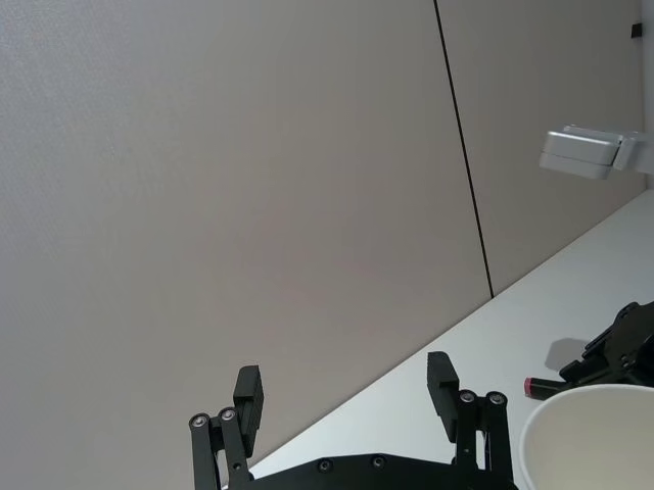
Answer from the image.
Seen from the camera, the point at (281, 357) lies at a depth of 376 millimetres.
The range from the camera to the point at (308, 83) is 356 millimetres.
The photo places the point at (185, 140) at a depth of 313 millimetres.
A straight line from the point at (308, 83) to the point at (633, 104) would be 571 millimetres long.
